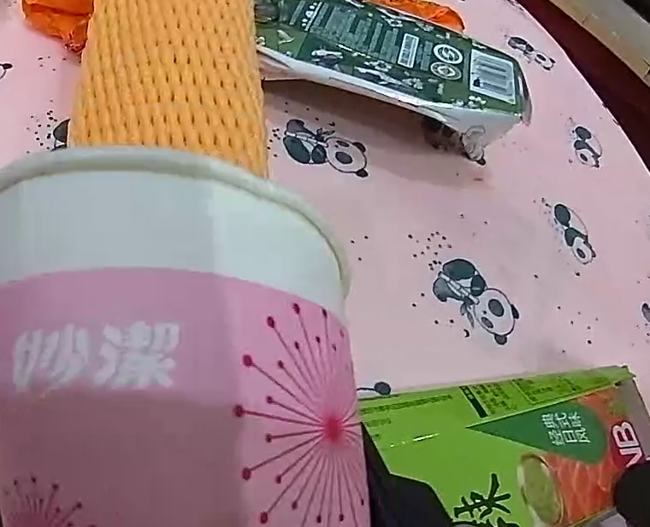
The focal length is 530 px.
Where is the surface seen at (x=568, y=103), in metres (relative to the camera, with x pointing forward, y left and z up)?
(0.302, -0.159, 0.102)

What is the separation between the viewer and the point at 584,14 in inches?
15.48

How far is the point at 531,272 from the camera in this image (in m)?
0.205

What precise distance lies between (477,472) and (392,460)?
0.024 m

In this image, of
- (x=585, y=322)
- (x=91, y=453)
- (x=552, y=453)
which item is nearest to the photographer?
(x=91, y=453)

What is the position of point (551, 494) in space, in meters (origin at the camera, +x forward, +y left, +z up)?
(0.128, -0.066, -0.062)

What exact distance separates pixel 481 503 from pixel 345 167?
0.431 feet

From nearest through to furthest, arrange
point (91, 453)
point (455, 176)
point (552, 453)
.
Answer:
point (91, 453)
point (552, 453)
point (455, 176)

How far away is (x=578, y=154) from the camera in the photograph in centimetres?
27.6

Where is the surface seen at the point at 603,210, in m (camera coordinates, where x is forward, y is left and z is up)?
(0.254, -0.151, 0.030)

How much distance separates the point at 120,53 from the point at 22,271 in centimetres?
11.3

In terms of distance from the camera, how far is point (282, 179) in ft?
0.616

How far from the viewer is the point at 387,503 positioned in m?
0.088

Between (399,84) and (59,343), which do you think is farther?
(399,84)

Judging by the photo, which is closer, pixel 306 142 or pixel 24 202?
pixel 24 202

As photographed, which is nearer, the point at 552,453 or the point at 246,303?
the point at 246,303

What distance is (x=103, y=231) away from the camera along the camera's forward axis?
64 mm

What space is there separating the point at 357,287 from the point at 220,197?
10.2 cm

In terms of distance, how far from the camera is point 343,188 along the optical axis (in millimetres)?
197

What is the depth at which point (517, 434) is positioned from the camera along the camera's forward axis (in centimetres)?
13.9

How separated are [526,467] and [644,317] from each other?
132 millimetres

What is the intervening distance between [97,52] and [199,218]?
0.113 meters

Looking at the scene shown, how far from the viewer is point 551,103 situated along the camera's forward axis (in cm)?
29.6
